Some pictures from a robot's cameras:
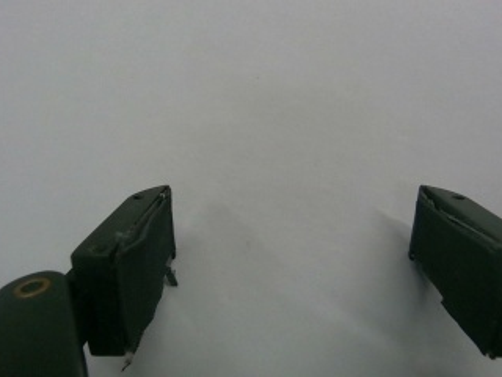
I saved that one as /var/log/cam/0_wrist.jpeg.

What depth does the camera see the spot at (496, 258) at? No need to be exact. 63 mm
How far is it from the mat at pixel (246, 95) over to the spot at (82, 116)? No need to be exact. 67 mm
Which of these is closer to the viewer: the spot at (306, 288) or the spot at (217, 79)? the spot at (306, 288)
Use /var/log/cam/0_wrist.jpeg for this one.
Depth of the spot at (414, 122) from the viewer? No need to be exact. 133 mm
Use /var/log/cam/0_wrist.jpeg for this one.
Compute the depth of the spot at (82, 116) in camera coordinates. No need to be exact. 139 mm
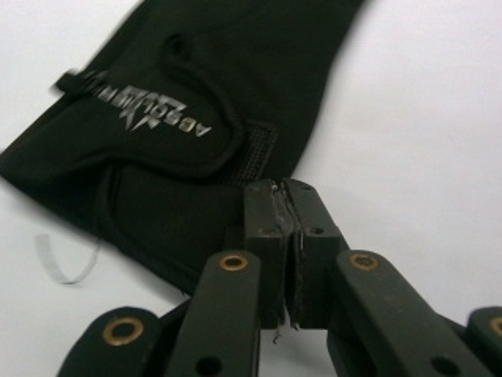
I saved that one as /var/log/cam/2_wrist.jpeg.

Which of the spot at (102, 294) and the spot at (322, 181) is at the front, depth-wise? the spot at (102, 294)
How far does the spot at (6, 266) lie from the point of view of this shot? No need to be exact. 130 mm
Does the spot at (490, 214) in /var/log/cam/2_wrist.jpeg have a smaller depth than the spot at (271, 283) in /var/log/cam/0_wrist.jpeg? no
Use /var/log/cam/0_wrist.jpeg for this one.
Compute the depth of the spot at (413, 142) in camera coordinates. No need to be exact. 128 mm
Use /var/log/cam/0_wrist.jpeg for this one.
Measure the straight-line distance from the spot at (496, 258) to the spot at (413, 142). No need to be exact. 74 mm
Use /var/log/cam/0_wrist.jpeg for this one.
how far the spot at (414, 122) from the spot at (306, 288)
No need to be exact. 79 mm
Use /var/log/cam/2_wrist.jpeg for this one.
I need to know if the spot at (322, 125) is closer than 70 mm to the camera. no
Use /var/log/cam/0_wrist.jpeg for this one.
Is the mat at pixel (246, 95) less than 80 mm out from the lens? no
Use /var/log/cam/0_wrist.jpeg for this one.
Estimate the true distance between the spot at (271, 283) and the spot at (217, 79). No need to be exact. 88 mm
